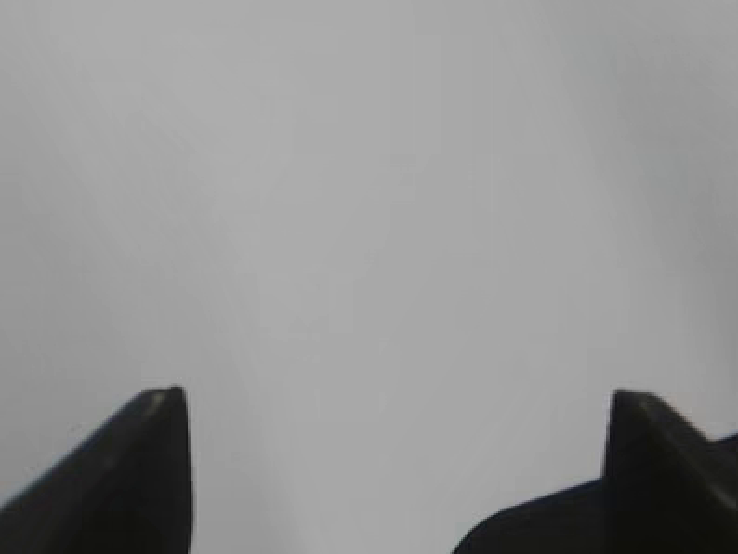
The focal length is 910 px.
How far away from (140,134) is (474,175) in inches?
6.28

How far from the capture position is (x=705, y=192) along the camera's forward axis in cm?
45.0

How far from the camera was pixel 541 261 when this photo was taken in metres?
0.423

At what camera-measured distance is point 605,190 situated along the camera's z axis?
44.3cm

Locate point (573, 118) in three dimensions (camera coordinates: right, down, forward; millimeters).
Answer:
(104, -81, 459)

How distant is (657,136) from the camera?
0.461 m

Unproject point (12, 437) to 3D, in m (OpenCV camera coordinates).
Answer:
(-0.138, 0.062, 0.363)

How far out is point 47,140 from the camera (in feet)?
1.369

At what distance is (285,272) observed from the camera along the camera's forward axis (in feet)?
1.330

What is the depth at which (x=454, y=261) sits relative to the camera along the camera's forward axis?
16.45 inches

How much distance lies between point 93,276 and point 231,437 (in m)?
0.092

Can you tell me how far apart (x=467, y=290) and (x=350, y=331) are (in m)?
0.057

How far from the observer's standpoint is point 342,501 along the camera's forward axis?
36.8 centimetres

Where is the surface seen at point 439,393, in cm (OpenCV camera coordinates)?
(3.0, 4.9, 39.1)

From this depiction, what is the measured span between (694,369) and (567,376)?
0.059m

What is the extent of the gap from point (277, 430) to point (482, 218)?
13.8 cm

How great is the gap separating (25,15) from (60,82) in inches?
1.72

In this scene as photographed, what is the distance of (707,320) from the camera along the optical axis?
0.420 metres
